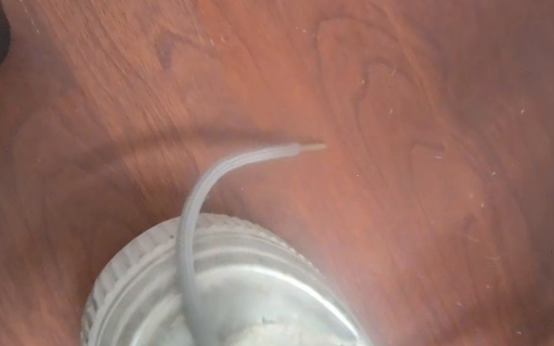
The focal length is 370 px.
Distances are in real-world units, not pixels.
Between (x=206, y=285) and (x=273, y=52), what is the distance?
0.109 meters

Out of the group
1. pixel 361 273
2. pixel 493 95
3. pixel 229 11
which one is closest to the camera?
pixel 229 11

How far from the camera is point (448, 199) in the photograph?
21.6 cm

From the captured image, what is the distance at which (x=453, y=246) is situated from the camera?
0.217m

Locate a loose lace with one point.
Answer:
[187,260]

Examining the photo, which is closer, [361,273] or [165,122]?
[165,122]

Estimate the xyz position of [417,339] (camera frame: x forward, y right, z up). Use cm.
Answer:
(20.7, 7.0, -8.0)

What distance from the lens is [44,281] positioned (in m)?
0.134

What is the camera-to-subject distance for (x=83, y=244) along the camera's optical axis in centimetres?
14.0

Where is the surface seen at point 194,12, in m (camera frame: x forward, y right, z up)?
(0.161, -0.037, 0.066)

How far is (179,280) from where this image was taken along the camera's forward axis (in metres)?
0.108

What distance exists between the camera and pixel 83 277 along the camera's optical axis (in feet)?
0.458

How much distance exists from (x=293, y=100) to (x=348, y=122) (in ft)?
0.099

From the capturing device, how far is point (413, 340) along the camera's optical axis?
20.6cm

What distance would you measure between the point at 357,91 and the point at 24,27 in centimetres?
15.1

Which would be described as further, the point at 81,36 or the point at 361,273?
the point at 361,273

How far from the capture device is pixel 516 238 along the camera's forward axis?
23.5cm

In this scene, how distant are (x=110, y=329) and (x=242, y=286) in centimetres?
4.4
